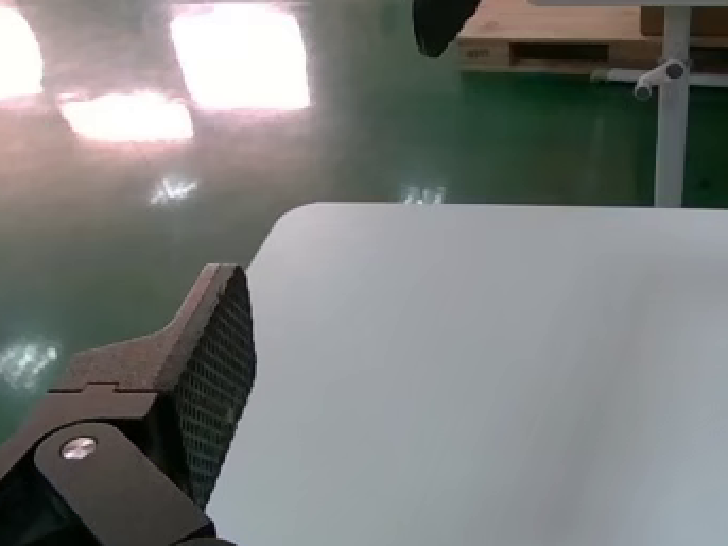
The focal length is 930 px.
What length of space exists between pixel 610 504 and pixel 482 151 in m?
1.898

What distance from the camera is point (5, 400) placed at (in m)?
1.813

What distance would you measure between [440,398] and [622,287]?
224mm

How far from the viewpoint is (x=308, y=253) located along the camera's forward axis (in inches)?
35.31

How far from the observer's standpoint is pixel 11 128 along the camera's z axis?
2.733 m

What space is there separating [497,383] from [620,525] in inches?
6.40

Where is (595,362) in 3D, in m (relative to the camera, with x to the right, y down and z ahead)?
(0.194, 0.075, 0.758)

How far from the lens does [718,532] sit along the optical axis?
61.1 centimetres

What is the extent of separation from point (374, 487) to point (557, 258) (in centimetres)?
32.6

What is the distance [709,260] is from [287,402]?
43.2cm

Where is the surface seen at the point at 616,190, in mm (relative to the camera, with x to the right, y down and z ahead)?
(634, -206, 2247)

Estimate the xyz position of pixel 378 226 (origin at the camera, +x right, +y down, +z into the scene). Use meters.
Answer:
(0.018, -0.047, 0.934)

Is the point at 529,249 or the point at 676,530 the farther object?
the point at 529,249

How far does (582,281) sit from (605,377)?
0.130 metres

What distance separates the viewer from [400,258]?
2.912ft

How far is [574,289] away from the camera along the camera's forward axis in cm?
83.7

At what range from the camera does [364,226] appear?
36.81 inches

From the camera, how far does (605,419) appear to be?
703 millimetres

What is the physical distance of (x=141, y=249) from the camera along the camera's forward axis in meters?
2.188
